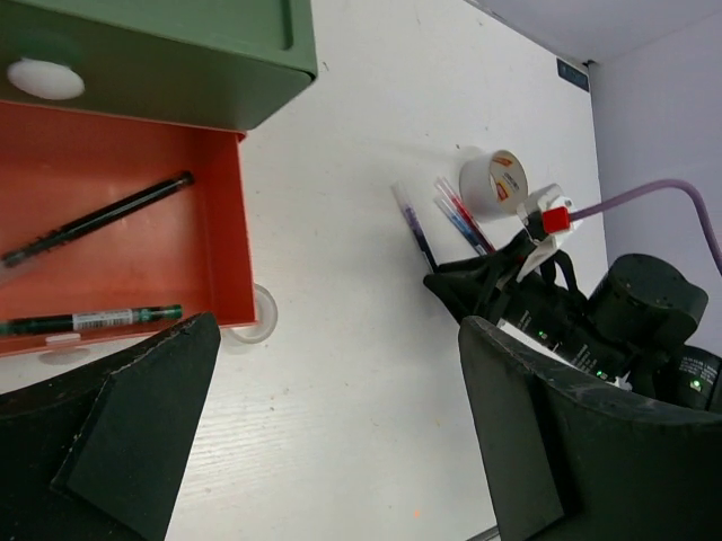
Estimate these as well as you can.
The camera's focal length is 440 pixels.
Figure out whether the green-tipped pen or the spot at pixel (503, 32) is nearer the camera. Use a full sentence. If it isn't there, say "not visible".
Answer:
Of the two, the spot at pixel (503, 32) and the green-tipped pen, the one nearest the camera is the green-tipped pen.
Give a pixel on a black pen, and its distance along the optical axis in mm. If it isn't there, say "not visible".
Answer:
(96, 220), 248 millimetres
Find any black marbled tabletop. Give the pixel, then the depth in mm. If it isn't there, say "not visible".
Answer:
not visible
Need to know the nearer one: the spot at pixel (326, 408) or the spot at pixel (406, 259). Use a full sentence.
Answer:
Of the spot at pixel (326, 408) and the spot at pixel (406, 259), the lower depth value goes to the spot at pixel (326, 408).
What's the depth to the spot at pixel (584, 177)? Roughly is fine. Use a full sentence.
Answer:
The spot at pixel (584, 177) appears at a camera distance of 767 millimetres.
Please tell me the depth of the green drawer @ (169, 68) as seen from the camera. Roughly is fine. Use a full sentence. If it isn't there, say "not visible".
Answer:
From the viewpoint of this photo, the green drawer @ (169, 68) is 163 millimetres away.
